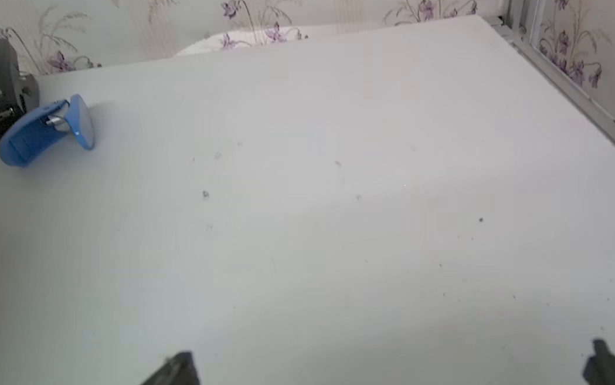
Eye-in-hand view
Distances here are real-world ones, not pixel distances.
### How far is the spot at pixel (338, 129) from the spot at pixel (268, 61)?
144 millimeters

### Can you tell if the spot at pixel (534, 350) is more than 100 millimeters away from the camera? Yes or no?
Yes

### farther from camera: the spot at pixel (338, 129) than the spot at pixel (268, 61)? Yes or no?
No

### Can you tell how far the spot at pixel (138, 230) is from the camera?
272 millimeters

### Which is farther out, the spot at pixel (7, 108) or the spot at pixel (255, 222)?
The spot at pixel (7, 108)

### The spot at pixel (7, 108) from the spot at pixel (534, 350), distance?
407 millimeters

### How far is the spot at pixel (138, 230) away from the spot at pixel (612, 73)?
430 millimeters

